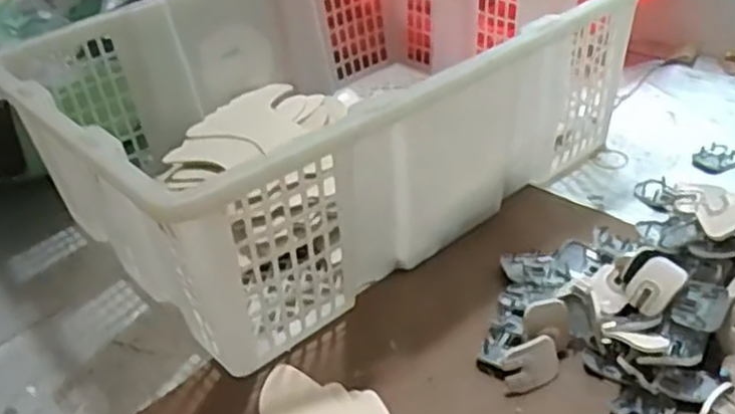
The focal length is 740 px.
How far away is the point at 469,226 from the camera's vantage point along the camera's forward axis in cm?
61.5

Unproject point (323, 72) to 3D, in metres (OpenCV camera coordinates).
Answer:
(-0.049, -0.151, 0.834)

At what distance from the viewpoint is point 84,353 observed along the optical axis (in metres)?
0.548

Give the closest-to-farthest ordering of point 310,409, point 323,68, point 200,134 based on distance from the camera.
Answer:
point 310,409
point 200,134
point 323,68

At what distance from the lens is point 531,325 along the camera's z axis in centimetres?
49.6

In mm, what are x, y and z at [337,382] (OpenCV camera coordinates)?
(-20, 117, 500)

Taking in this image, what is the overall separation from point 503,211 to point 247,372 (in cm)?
26.5

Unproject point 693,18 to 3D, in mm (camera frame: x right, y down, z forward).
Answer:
(366, -211, 835)

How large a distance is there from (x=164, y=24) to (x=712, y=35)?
23.40 inches

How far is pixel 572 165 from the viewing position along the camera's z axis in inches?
27.09

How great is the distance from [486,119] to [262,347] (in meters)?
0.227

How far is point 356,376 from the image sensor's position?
0.503 m

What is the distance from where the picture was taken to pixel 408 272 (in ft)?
1.929

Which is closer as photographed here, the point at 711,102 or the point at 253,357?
the point at 253,357

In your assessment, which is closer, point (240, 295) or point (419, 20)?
point (240, 295)

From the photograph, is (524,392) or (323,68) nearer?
(524,392)

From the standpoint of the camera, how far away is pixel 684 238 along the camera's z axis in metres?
0.519

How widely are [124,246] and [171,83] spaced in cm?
18.7

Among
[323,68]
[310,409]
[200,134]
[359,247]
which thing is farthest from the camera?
[323,68]

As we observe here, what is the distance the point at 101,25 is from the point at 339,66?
0.915ft

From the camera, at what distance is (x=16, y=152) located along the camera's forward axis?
2.191 ft

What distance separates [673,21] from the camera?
0.845 metres

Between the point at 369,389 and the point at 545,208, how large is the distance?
0.250 metres
